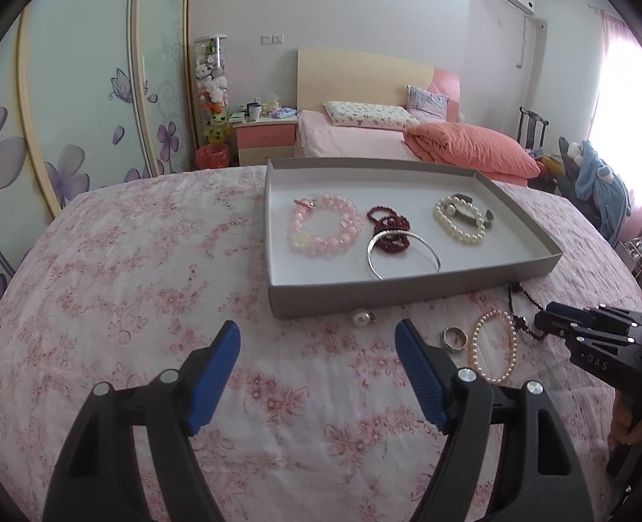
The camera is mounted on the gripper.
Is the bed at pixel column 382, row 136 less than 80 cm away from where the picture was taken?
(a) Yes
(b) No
b
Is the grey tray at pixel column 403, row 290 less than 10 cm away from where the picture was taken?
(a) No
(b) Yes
a
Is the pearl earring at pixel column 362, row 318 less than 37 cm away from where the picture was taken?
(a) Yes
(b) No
a
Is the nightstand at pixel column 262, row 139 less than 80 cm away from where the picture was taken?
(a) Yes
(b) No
b
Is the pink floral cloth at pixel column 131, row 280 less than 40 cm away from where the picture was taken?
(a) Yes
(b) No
a
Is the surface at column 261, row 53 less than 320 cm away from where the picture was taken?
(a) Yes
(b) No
a
